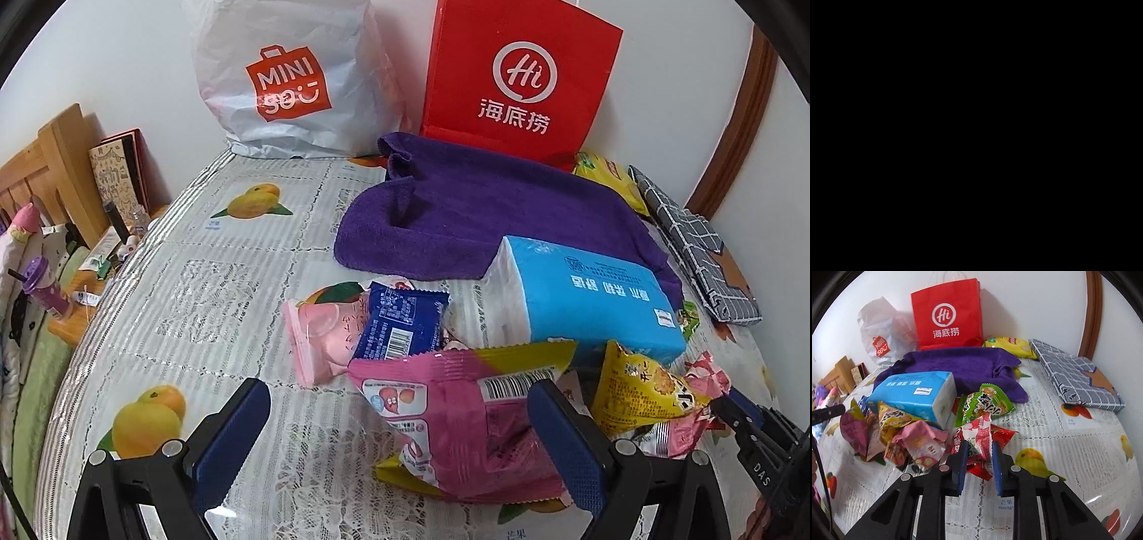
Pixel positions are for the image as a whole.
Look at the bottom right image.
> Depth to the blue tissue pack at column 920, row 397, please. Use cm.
That's 15.4 centimetres.
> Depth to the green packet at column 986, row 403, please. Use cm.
That's 17.2 centimetres.
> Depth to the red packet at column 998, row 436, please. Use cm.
That's 15.1 centimetres.
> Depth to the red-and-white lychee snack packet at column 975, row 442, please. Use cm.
That's 12.2 centimetres.
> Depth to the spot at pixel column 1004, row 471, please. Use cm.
That's 7.7 centimetres.
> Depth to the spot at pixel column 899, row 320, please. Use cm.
That's 31.7 centimetres.
